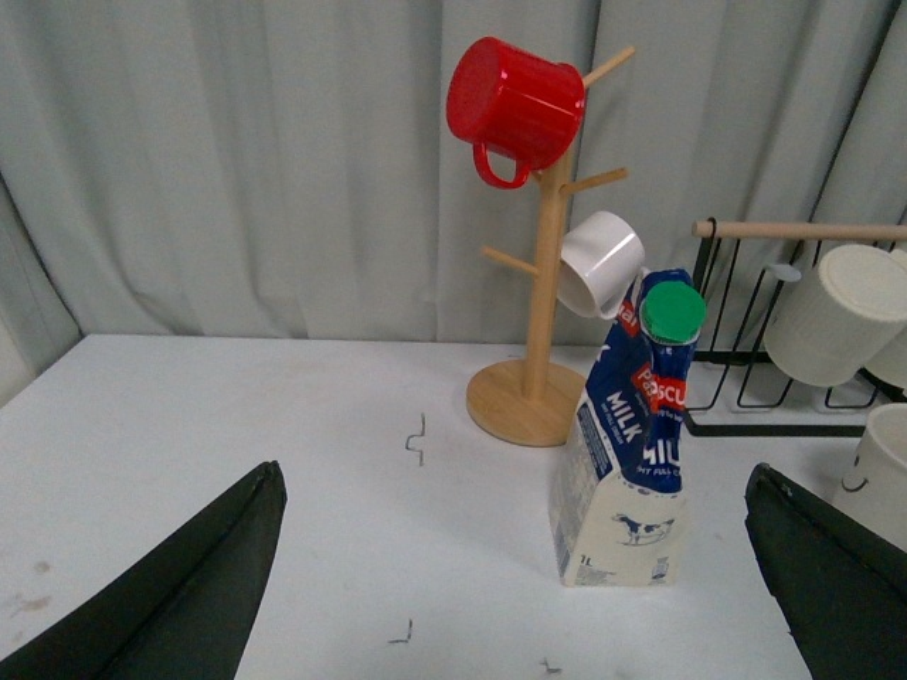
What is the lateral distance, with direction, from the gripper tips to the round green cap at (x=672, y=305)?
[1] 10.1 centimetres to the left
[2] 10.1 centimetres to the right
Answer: [2]
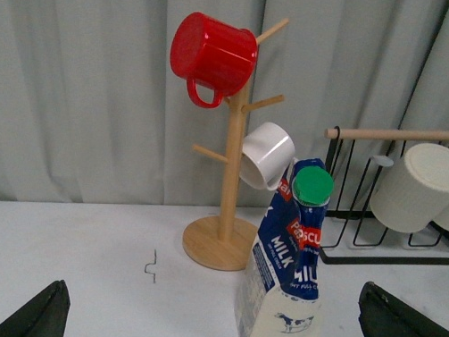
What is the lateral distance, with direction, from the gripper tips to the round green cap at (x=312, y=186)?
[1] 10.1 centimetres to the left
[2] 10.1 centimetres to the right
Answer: [2]
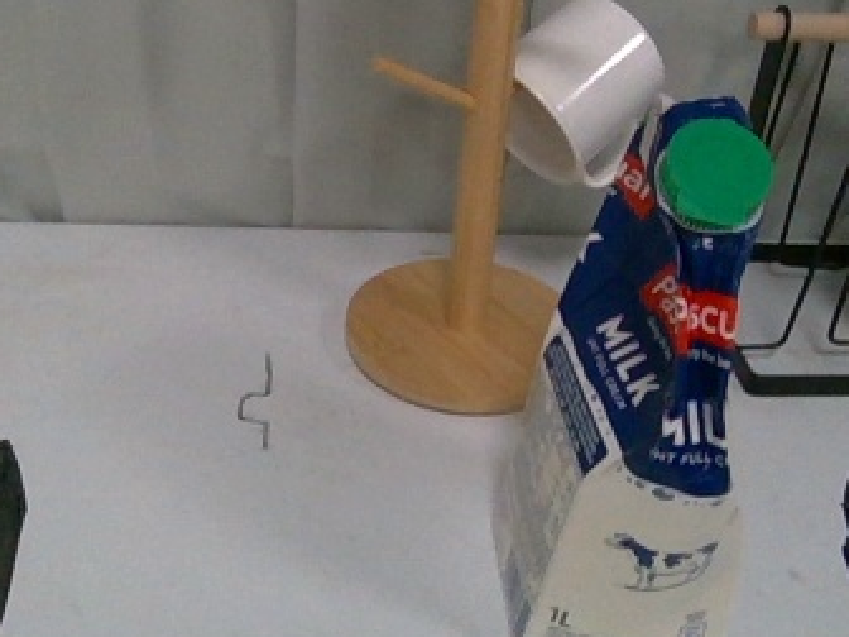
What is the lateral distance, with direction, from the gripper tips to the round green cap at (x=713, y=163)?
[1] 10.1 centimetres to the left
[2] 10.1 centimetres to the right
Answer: [2]
